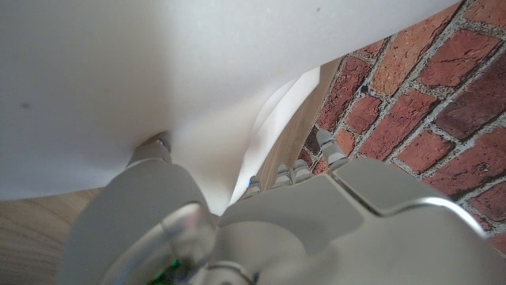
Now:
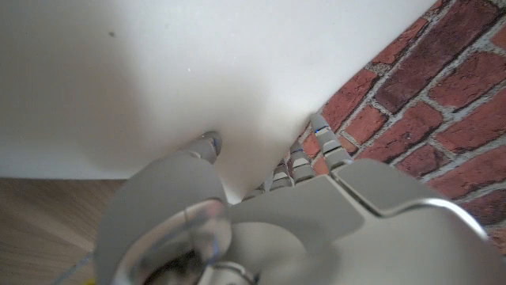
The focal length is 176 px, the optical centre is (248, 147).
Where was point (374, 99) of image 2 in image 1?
[434, 124]
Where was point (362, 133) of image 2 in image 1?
[420, 161]
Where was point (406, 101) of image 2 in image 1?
[479, 127]
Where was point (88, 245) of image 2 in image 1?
hidden
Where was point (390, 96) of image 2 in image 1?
[456, 121]
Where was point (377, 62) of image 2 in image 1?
[436, 85]
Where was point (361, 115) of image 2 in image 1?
[418, 141]
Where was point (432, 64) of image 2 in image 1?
out of view
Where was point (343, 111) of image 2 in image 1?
[394, 136]
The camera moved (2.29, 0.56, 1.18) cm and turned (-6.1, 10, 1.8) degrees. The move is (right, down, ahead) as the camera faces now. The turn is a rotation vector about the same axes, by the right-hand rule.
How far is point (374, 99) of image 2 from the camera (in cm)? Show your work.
Match in image 1: (434, 124)
Lens distortion: small
Corrected for the turn = (434, 124) rotated by (6.1, -10, -1.8) degrees = (380, 105)
Parallax in x = 380 − 374 = 6 px, too small to triangulate
Depth ≈ 38.9 cm
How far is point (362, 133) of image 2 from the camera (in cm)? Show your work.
Match in image 1: (420, 161)
Lens distortion: small
Corrected for the turn = (420, 161) rotated by (6.1, -10, -1.8) degrees = (368, 137)
Parallax in x = 368 − 362 = 6 px, too small to triangulate
Depth ≈ 43.6 cm
